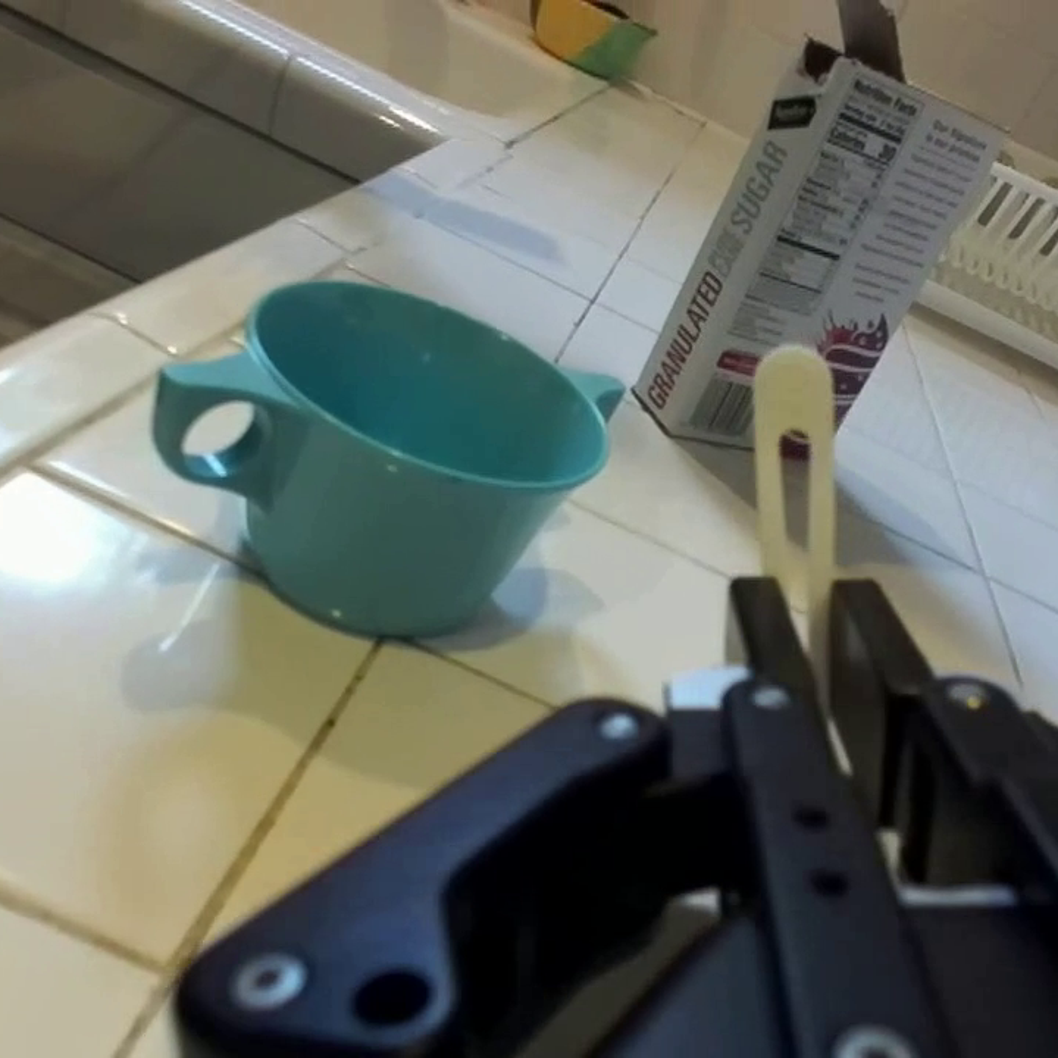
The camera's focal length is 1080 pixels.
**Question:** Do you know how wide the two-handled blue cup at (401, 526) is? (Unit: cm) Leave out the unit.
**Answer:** 9

